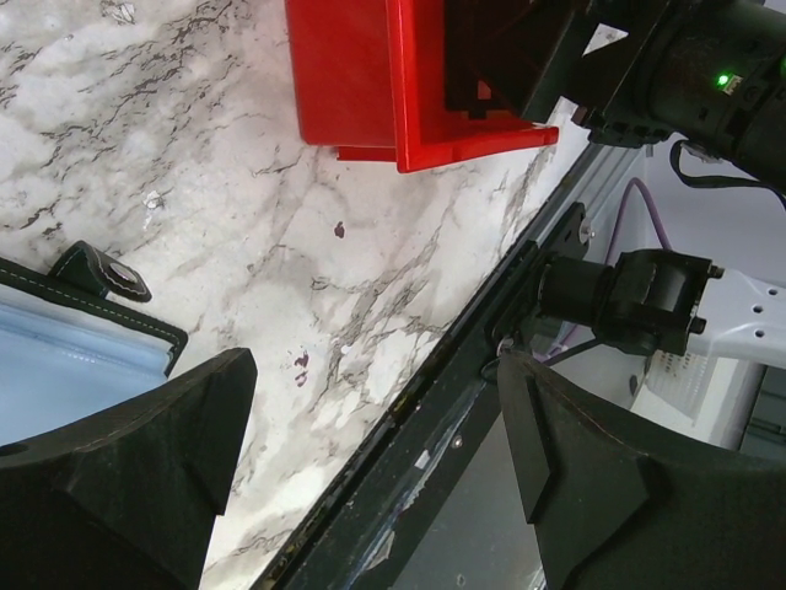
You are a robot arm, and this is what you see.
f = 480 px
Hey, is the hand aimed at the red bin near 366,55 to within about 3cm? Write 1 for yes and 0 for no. 0
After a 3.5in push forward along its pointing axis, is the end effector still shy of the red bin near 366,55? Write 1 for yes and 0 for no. 1
